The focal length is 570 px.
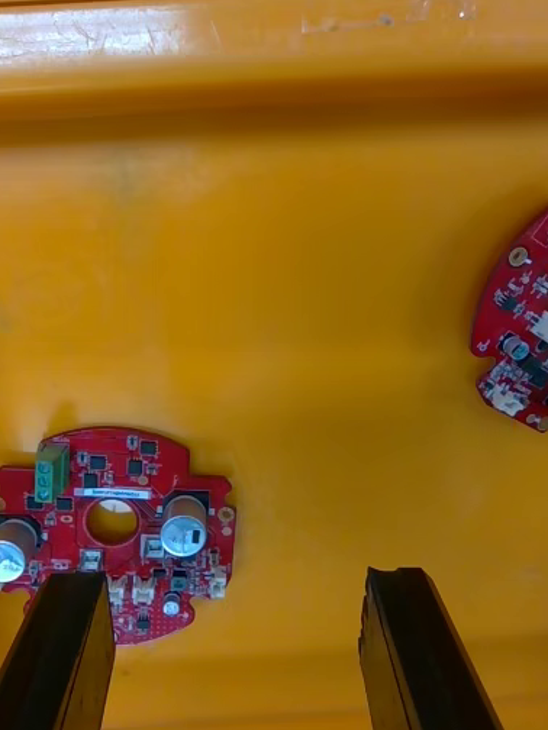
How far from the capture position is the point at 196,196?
17.2cm

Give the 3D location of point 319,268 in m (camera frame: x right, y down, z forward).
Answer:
(0.015, -0.032, 0.185)

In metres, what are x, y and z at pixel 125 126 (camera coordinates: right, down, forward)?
(-0.044, -0.070, 0.161)

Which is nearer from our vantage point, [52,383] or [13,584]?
[52,383]

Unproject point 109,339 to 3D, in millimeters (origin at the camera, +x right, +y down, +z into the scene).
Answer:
(-56, -9, 190)

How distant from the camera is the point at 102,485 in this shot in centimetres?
20.9

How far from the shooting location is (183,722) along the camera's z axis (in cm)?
27.3

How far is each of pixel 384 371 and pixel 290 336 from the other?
36mm

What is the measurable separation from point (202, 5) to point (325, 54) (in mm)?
24

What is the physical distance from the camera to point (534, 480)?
23.1 cm

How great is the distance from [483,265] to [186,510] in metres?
0.132

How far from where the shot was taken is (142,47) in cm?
10.0

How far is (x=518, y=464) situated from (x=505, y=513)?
2.3 centimetres

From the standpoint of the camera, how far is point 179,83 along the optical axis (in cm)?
10.4

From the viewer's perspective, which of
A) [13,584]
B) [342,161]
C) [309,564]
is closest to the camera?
[342,161]

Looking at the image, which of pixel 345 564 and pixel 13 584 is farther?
pixel 345 564

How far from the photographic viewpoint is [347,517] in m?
0.231

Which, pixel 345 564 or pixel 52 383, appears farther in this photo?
pixel 345 564

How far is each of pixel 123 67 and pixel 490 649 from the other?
10.93 inches

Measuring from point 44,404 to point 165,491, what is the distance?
0.054 metres

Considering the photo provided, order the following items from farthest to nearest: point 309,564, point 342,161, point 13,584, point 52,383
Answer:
point 309,564 > point 13,584 > point 52,383 > point 342,161

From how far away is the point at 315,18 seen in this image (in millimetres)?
100

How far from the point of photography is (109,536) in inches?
8.62
